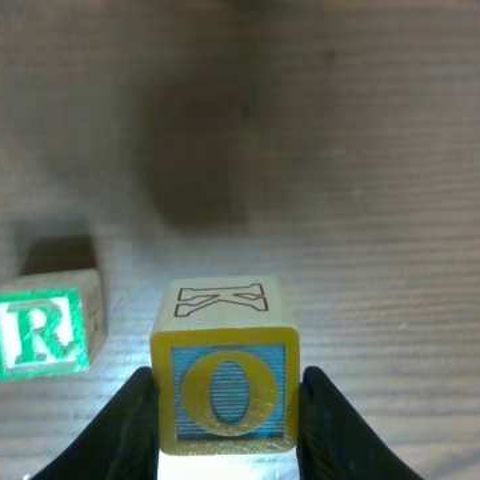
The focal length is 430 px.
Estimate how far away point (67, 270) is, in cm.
16.4
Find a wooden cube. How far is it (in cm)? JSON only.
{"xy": [224, 334], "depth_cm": 8.3}
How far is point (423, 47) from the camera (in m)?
0.164
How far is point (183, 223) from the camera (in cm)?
16.5
